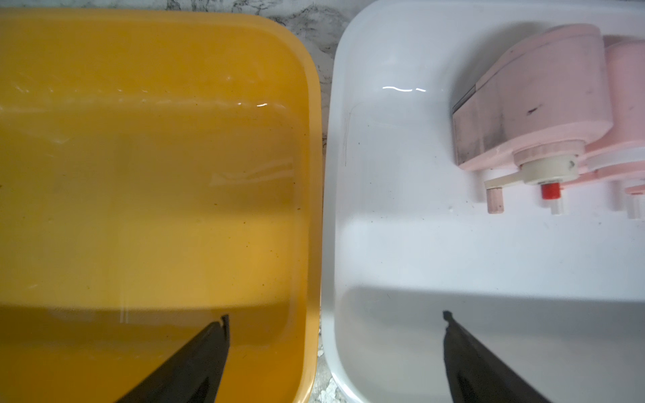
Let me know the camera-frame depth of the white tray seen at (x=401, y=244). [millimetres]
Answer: The white tray seen at (x=401, y=244) sits about 192 mm away.
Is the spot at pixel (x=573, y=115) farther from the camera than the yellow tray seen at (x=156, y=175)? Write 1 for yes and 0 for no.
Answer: 0
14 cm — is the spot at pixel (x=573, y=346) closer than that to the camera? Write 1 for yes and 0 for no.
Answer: 0
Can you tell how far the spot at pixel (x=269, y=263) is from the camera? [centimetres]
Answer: Roughly 19.5 cm.
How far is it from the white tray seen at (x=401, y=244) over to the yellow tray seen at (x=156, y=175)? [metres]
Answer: About 0.221 m.
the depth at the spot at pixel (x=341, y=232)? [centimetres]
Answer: The camera is 18.9 cm from the spot at pixel (x=341, y=232).
